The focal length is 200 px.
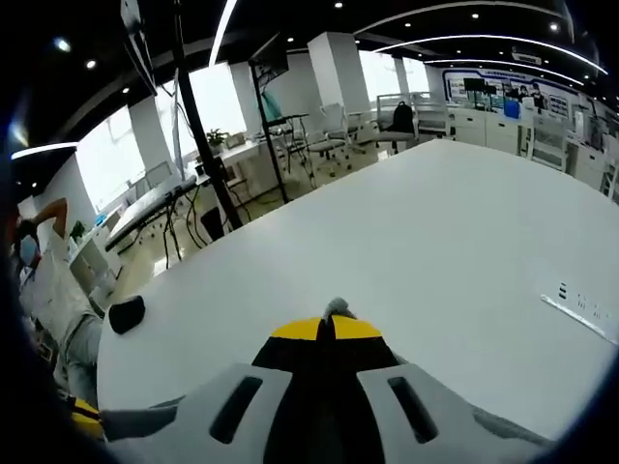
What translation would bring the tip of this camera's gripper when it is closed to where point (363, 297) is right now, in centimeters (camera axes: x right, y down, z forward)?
(3.2, 1.7, 6.4)

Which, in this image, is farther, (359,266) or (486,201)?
(486,201)

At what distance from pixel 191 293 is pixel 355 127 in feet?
11.078

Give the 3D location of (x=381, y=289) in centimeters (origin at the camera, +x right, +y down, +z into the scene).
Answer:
(6.3, 6.6, 19.4)

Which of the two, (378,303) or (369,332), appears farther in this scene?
(378,303)

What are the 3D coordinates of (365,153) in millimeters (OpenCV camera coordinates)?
(784, -1243, 3312)

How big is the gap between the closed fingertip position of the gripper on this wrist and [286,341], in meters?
0.052

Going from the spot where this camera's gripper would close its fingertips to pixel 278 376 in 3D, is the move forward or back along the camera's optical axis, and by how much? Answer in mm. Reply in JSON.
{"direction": "back", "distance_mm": 73}

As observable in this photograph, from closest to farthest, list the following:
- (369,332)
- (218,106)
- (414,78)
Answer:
(369,332) → (218,106) → (414,78)

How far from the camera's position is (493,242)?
0.639 feet

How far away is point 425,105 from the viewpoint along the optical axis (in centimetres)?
195.9

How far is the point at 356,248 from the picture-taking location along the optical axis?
257mm

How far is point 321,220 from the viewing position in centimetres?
33.2

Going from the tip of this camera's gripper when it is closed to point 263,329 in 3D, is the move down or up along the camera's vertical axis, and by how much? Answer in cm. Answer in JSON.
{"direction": "down", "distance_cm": 5.0}

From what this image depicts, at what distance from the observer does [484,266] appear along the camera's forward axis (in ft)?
0.569

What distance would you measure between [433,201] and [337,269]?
0.209m

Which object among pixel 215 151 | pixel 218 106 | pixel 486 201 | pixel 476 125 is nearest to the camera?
pixel 486 201

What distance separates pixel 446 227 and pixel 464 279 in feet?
0.315

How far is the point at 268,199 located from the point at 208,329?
2.441m

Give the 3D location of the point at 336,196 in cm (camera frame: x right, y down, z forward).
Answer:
(3.2, -5.6, 39.9)

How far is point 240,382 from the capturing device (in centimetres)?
4.8

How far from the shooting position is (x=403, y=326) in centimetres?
15.3

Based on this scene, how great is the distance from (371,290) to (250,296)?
0.140 metres

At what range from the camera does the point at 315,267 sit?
245 millimetres

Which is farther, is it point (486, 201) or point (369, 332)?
point (486, 201)

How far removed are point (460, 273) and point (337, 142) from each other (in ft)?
9.023

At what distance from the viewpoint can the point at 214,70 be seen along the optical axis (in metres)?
2.898
